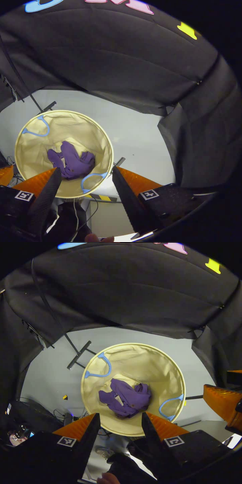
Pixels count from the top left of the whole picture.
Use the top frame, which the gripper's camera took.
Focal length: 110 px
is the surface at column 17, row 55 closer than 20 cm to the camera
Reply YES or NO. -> NO
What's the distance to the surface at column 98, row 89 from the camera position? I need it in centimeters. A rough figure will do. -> 86 cm
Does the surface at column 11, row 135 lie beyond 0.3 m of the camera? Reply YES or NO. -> YES
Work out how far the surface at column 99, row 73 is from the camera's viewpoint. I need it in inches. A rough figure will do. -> 27 in
